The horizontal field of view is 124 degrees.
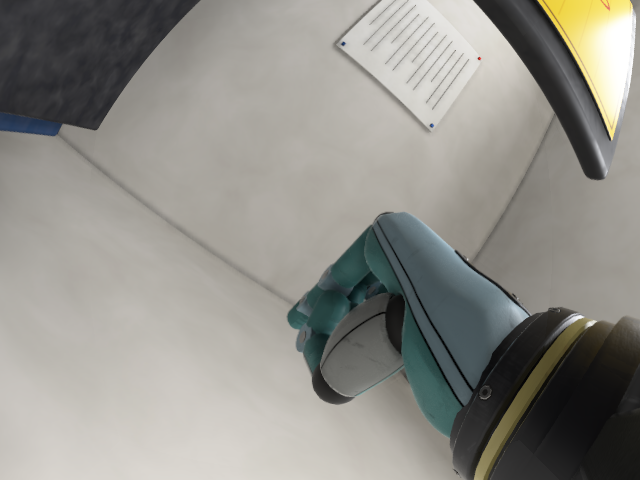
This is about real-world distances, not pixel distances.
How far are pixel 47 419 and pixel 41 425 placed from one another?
1.8 cm

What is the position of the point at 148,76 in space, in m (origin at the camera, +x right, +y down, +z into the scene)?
(-0.898, -0.856, 1.203)

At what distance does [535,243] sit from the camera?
1.488 meters

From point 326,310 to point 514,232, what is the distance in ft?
6.606

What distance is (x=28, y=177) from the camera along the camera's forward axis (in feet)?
2.194

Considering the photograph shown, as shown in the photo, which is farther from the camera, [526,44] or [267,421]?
[267,421]

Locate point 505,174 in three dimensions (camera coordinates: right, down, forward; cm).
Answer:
(133.0, -47.0, 180.0)

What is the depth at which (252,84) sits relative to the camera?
1.343 metres

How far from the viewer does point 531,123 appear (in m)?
1.767

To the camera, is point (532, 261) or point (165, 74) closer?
point (165, 74)

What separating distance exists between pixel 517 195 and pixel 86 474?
2.479 meters

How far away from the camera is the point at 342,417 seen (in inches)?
34.82

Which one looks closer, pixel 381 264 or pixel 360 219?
pixel 381 264

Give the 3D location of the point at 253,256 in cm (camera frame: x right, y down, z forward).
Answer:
(-35.5, 8.8, 155.2)

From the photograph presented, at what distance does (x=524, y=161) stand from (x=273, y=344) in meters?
2.131

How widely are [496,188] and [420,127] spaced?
0.748m

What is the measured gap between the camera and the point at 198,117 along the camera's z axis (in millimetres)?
1323

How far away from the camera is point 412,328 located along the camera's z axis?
0.269 ft

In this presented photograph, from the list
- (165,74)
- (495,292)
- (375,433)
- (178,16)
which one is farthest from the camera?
(165,74)

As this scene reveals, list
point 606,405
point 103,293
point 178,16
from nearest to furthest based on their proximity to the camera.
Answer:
point 606,405
point 178,16
point 103,293

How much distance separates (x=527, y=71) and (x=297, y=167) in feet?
6.579

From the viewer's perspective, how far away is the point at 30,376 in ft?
0.925

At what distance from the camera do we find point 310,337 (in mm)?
145
